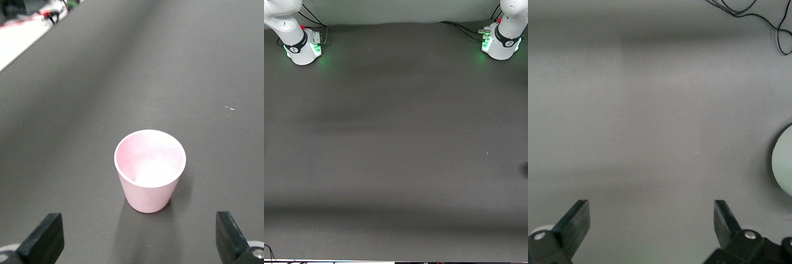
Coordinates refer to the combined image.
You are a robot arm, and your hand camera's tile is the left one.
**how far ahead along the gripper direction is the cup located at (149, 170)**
~17.6 cm.

